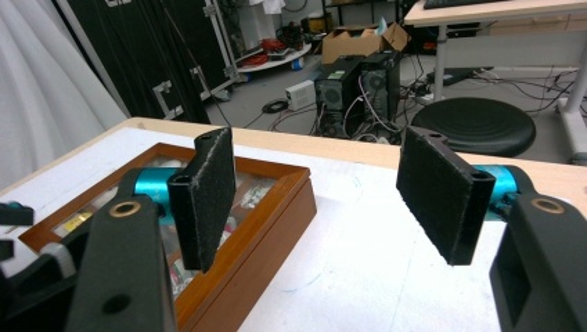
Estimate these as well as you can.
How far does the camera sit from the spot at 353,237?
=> About 12.2 in from the camera.
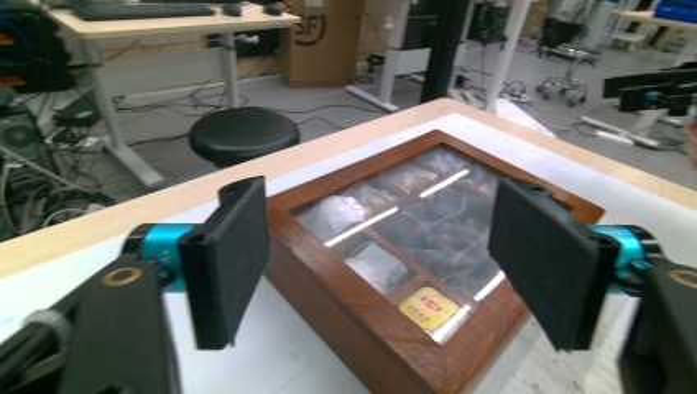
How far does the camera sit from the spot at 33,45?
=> About 77.8 in from the camera.
